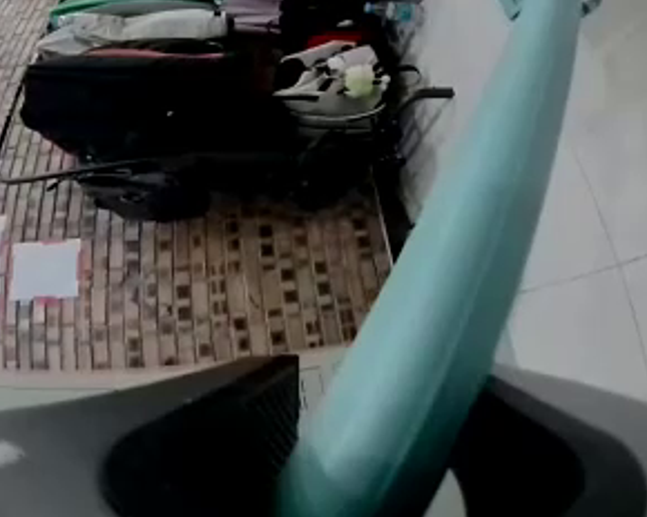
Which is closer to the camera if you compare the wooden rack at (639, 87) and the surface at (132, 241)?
not in the image
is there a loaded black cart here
yes
